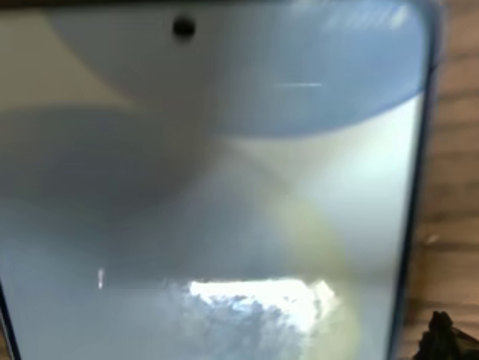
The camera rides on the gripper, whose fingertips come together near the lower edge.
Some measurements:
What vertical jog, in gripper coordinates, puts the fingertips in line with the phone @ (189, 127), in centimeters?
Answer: Up by 4.3 centimeters.
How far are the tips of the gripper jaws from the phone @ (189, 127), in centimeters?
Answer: 4.4 centimeters.
